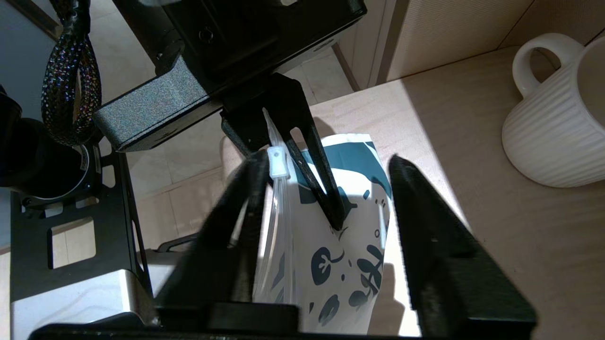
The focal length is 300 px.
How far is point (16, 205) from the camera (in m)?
0.412
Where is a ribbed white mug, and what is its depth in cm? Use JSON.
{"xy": [557, 128], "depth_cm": 21.9}
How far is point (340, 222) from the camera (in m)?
0.145
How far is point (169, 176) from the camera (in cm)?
116.2
